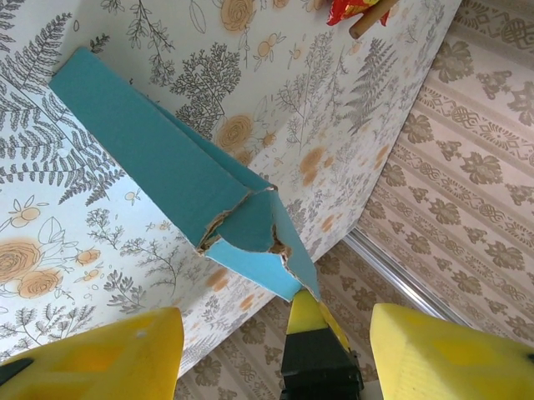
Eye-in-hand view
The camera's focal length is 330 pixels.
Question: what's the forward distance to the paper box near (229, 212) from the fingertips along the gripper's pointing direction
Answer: 0.037 m

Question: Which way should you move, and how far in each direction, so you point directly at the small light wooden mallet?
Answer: right by 0.091 m and up by 0.097 m

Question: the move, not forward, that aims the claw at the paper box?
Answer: left by 0.017 m and up by 0.016 m

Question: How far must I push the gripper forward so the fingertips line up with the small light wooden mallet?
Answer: 0.258 m

